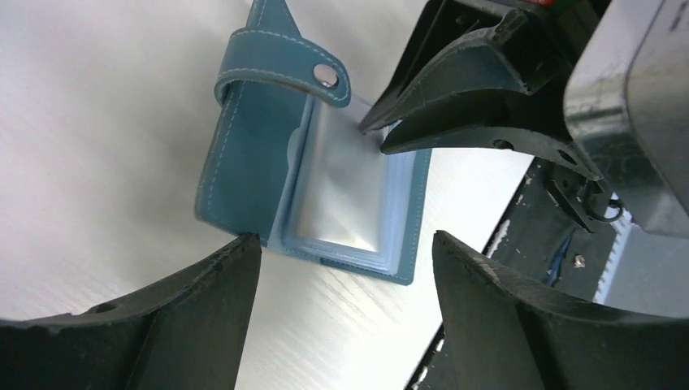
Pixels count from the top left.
The along-axis distance from the fingertips to the card holder at (302, 184) works out to 1.6 inches.
